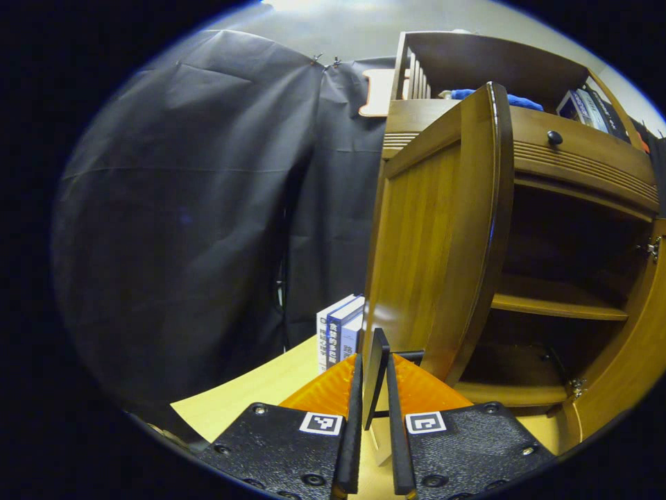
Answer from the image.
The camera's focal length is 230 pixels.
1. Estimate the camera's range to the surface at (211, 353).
Roughly 51.2 centimetres from the viewpoint.
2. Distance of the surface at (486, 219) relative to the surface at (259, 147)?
Estimated: 63.1 centimetres.
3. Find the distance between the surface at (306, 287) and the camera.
Roughly 75.4 centimetres.
